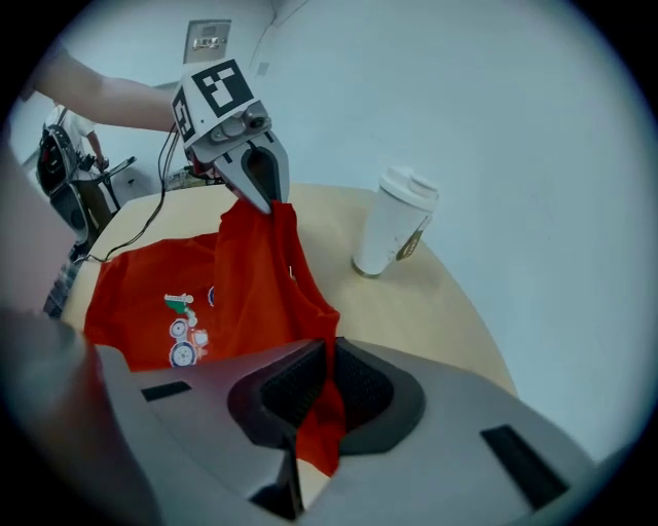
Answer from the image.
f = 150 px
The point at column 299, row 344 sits 97 mm from the camera.
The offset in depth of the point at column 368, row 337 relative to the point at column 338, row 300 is -34 mm.
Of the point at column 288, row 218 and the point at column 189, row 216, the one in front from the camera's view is the point at column 288, row 218.
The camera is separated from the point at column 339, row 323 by 230 mm.
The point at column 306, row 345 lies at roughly 96 mm from the camera.
